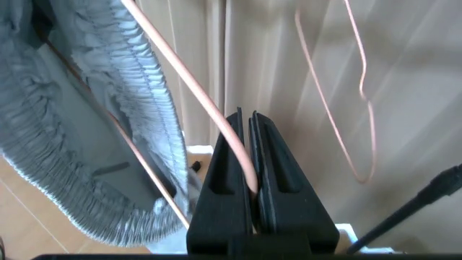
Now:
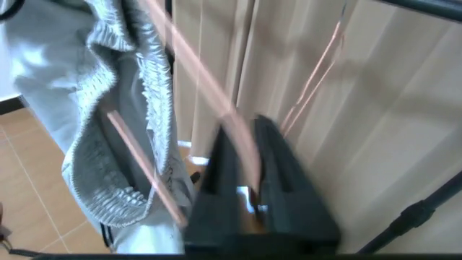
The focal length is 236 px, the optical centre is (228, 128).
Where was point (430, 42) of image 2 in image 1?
out of view
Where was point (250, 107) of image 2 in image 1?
[241, 87]
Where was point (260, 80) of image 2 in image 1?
[248, 56]
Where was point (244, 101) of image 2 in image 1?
[233, 82]
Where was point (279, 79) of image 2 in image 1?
[269, 52]
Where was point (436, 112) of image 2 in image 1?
[447, 59]
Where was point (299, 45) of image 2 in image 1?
[286, 10]
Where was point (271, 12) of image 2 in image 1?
out of view
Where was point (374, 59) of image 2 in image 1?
[373, 12]
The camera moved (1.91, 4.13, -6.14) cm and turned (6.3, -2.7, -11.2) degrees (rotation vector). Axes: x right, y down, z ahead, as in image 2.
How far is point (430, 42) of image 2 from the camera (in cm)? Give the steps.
Same point in image 1: out of view, so can't triangulate
Depth by eye ≈ 49.8 cm
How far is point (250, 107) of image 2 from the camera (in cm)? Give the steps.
Same point in image 1: (241, 87)
Lens distortion: small
With the camera's turn undone = (241, 87) rotated by (-6.3, 2.7, 11.2) degrees = (257, 117)
Disparity in y = 117 − 107 = 10 px
Pixels from centre = 117 − 128 = -11 px
Depth = (focal length × move down − pixels from centre × move ahead) / disparity = (236 × 4.13 − (-11) × (-6.14)) / 10 = (974.68 − 67.54) / 10 = 907.14 / 10 = 90.7 cm
